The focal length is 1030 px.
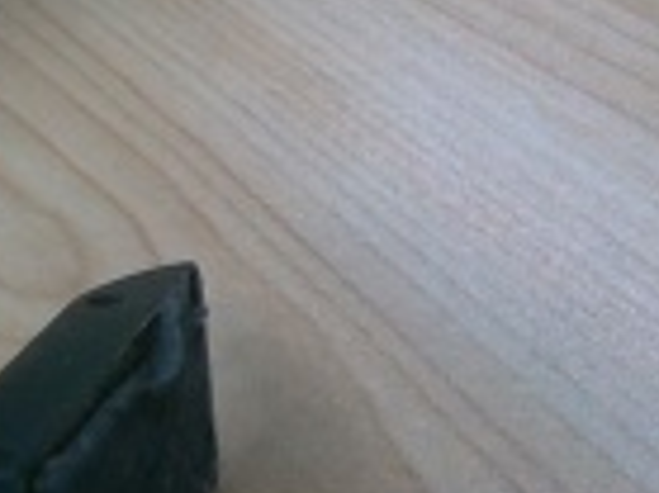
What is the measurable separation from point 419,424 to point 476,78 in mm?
46

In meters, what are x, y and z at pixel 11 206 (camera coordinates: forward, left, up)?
(0.126, 0.036, 0.005)

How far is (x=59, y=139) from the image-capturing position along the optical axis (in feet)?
0.426

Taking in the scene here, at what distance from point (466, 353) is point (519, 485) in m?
0.015

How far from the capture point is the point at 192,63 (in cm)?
13.4

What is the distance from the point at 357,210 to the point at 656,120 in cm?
3.8

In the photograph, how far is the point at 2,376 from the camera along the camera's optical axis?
0.245 feet

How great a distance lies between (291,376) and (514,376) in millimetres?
23

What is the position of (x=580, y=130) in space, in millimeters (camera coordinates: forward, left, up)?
(122, -31, 14)

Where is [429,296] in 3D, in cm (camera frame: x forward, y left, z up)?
(11.3, -1.1, -0.5)

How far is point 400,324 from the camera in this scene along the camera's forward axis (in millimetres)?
112

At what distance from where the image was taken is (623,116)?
0.122 meters

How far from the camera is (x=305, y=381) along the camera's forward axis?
0.110 meters

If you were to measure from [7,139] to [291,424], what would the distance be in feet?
0.170

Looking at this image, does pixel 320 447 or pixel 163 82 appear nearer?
pixel 320 447

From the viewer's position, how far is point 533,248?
0.375 ft

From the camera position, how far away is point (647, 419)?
10.3 cm

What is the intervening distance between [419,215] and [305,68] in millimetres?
26

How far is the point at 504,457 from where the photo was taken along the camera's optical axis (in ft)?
0.337

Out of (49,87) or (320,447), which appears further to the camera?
(49,87)
